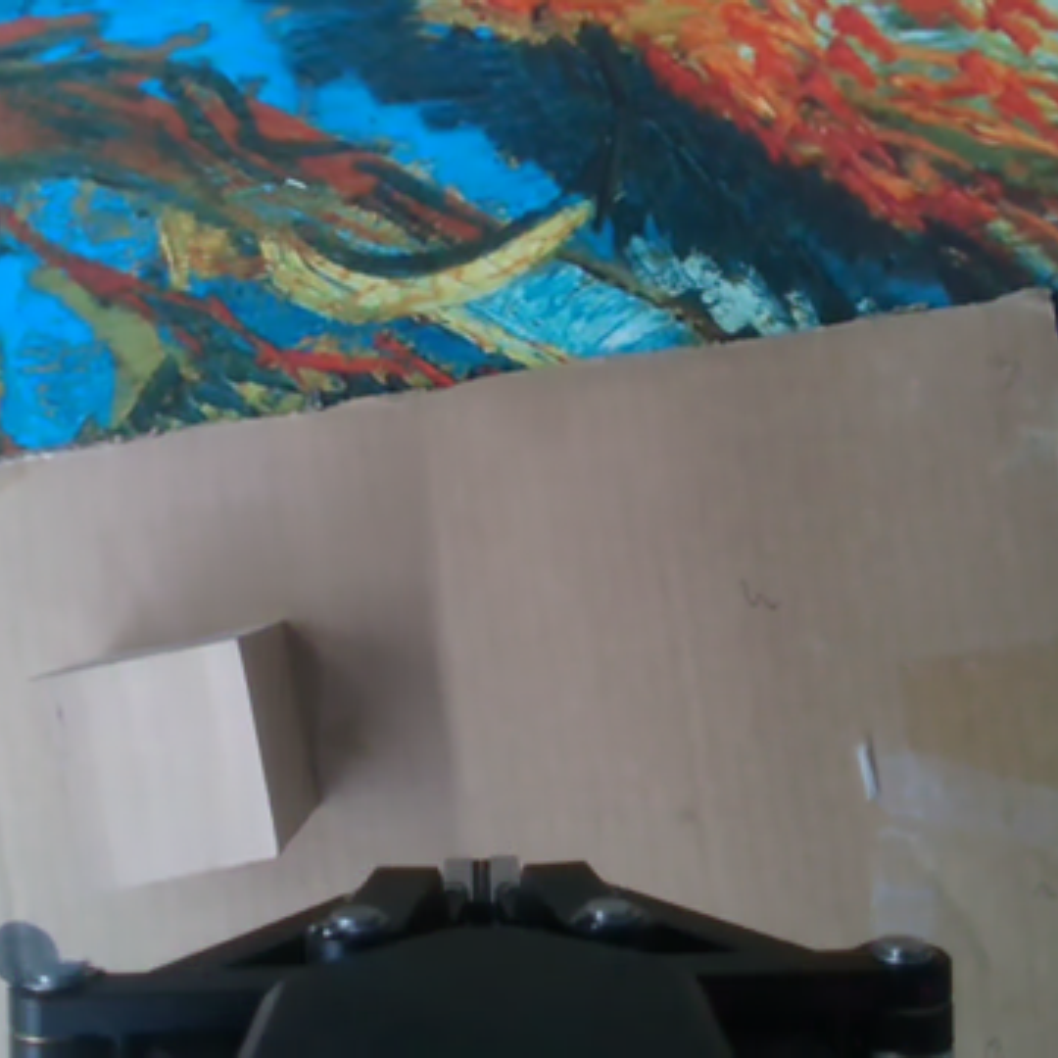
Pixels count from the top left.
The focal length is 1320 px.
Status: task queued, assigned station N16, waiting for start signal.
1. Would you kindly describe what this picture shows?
A black gripper is at the bottom of the view, above a brown cardboard surface with a pale block on the left and a colourful painted picture along the top.
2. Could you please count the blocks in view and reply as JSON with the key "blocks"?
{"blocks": 1}
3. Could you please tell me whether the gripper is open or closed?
It is closed.
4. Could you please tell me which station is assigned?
Station N16
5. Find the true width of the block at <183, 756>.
6.7 cm
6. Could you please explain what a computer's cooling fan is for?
It moves air through the computer to keep its parts from overheating.
